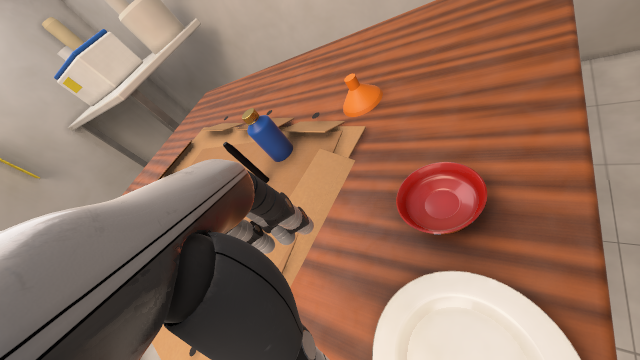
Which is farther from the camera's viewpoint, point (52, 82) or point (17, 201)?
point (52, 82)

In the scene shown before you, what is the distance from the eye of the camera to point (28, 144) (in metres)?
2.06

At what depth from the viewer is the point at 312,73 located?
862 millimetres

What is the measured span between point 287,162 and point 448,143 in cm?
33.6

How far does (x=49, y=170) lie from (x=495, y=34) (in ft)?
9.98

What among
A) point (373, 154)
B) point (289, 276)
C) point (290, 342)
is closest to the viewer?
point (290, 342)

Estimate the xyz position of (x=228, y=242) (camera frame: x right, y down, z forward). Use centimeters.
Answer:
(-3.6, 2.4, 10.3)

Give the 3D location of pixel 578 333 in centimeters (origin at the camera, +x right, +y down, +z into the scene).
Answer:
(22.7, 13.5, 23.1)

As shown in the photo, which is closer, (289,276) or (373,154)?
(289,276)

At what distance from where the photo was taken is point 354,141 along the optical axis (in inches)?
21.07

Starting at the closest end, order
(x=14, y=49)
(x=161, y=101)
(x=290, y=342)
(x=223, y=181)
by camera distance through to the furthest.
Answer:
(x=290, y=342) → (x=223, y=181) → (x=14, y=49) → (x=161, y=101)

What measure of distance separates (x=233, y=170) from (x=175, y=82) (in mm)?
2966

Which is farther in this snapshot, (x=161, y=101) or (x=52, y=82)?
(x=161, y=101)

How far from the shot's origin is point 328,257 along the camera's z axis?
1.354 ft

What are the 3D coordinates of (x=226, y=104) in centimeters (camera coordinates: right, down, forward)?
(-41.1, -33.1, 115.4)

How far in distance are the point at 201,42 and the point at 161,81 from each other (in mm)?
975

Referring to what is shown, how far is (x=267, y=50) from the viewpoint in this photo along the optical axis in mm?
1836

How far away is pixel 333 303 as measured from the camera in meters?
0.36

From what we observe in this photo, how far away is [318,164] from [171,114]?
9.646 feet

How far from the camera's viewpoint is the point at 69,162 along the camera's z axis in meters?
2.24

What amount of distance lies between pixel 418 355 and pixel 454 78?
0.46m

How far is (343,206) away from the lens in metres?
0.46

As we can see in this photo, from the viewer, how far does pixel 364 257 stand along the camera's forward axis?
14.98 inches
